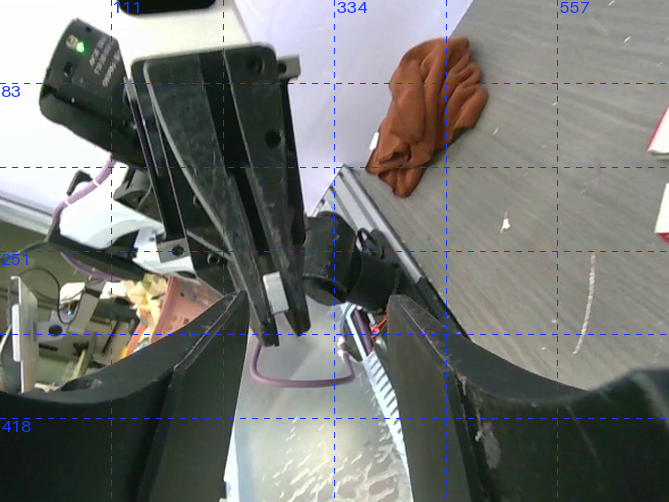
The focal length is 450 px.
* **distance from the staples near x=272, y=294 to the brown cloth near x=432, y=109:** 43.5cm.
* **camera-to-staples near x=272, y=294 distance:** 16.3cm.
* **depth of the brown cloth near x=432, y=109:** 53.2cm.
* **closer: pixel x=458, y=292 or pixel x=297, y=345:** Pixel x=458, y=292.
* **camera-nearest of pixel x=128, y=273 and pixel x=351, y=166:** Pixel x=128, y=273.
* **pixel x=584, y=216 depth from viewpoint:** 36.8cm.
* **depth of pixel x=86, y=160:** 66.0cm.
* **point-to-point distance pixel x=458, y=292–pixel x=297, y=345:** 31.8cm.
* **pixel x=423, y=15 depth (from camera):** 66.0cm.
